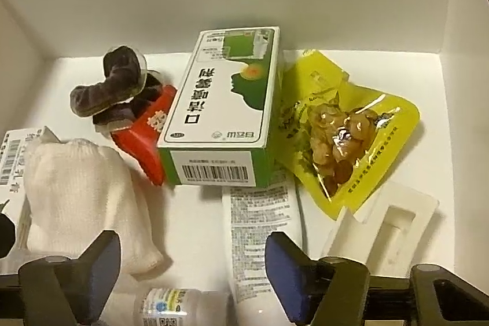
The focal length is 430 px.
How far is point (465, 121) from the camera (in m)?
0.197
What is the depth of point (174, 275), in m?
0.237
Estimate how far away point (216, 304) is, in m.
0.202
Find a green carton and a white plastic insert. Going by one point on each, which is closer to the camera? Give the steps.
Green carton: pixel (223, 107), depth ≈ 23.1 cm
White plastic insert: pixel (385, 229), depth ≈ 19.8 cm
Comparison: 19.8 < 23.1
Answer: white plastic insert
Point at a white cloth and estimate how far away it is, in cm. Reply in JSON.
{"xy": [78, 194], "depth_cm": 23.0}
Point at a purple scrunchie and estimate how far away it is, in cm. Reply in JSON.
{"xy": [113, 84], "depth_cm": 28.4}
